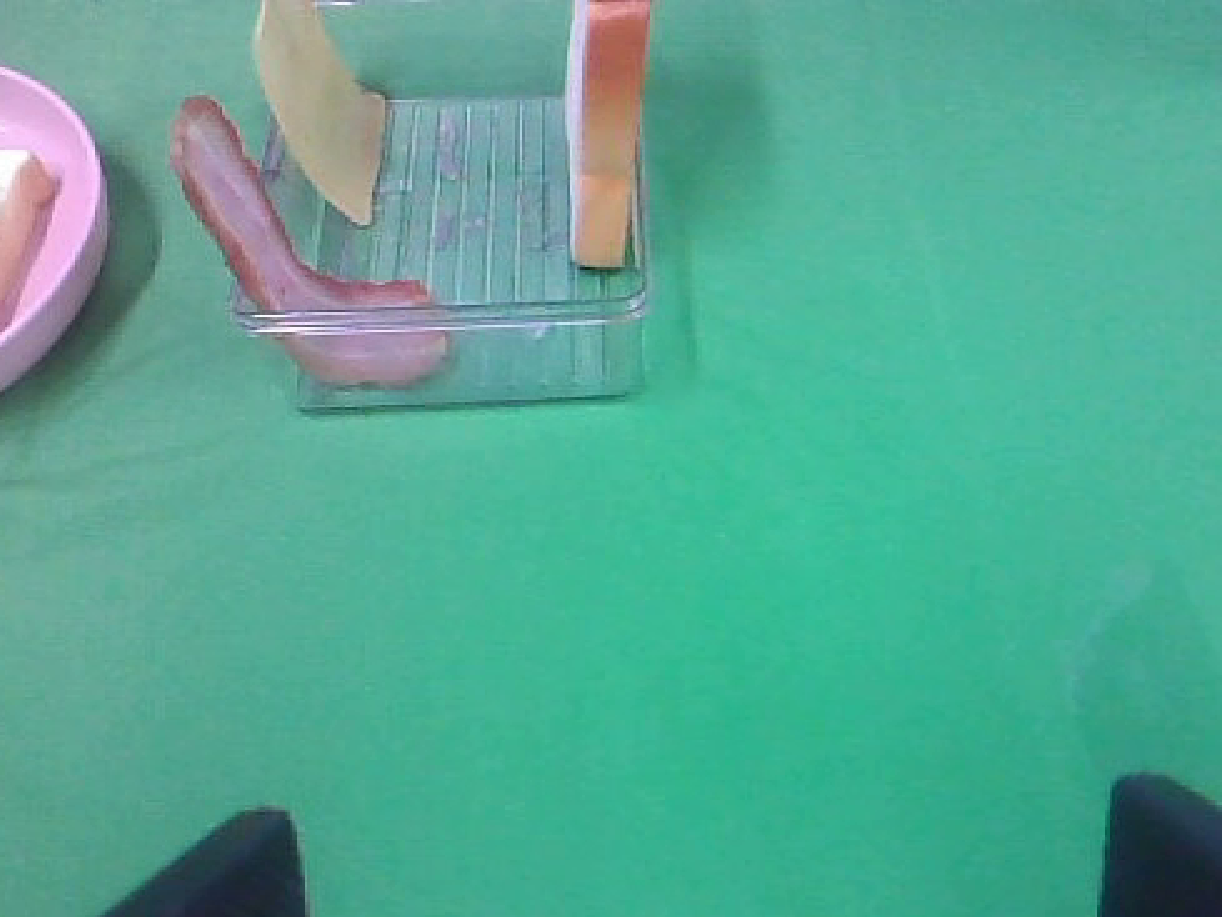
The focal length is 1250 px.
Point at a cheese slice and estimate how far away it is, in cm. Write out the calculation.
Position in the image: (593, 88)
Edges: (567, 129), (639, 135)
Span in the image = √((639 − 567)² + (135 − 129)²) = 72 px
Physical span ≈ 2.4 cm
Distance = focal length × physical span / span in the image = 1250 × 2.4 / 72 = 41.7 cm
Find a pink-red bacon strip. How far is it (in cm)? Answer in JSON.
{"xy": [211, 161], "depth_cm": 38.5}
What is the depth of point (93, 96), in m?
0.536
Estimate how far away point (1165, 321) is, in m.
0.462
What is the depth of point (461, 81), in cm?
54.6
